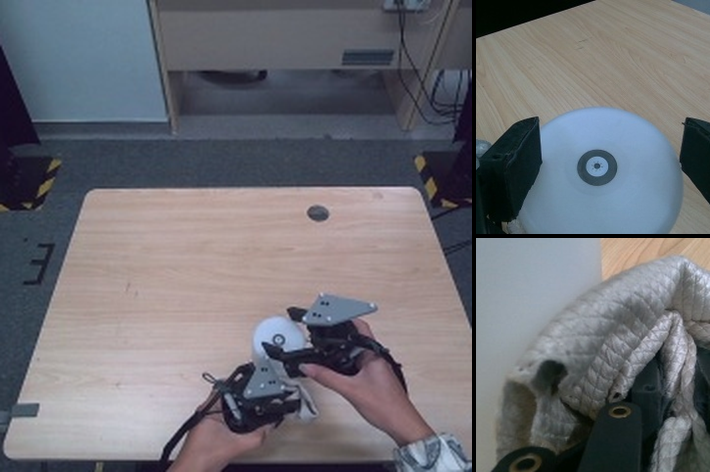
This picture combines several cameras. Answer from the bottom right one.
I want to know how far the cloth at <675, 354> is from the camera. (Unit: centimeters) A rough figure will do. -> It's roughly 9 cm from the lens.
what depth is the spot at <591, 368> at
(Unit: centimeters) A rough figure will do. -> I'd estimate 8 cm.
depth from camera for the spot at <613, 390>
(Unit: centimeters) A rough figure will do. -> It's about 9 cm away.
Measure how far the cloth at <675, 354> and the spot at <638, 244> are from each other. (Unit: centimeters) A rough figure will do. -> approx 15 cm
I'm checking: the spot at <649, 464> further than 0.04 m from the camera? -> yes
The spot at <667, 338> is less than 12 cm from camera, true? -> yes
